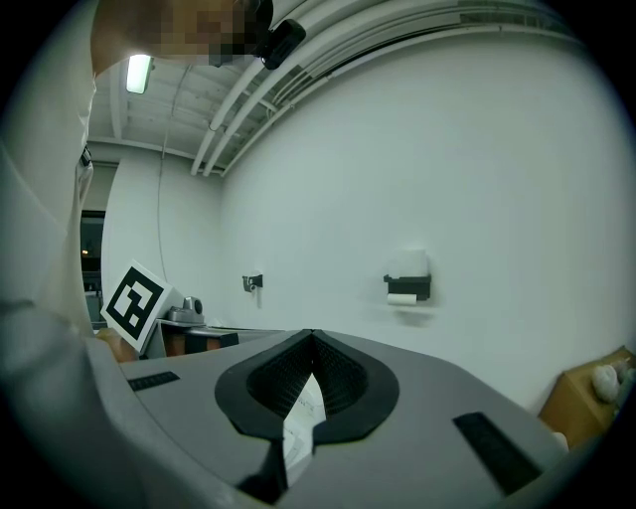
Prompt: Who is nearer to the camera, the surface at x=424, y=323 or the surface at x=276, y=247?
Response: the surface at x=424, y=323

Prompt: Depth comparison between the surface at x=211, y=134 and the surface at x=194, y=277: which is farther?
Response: the surface at x=194, y=277

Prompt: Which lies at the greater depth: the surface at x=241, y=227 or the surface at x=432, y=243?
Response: the surface at x=241, y=227

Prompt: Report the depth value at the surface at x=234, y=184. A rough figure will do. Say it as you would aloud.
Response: one thousand five hundred eighty-two millimetres

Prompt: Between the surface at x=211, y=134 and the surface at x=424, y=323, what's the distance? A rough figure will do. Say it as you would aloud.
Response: two thousand seventy-two millimetres

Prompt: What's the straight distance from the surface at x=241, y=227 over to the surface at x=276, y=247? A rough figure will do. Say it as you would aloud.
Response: six hundred fourteen millimetres

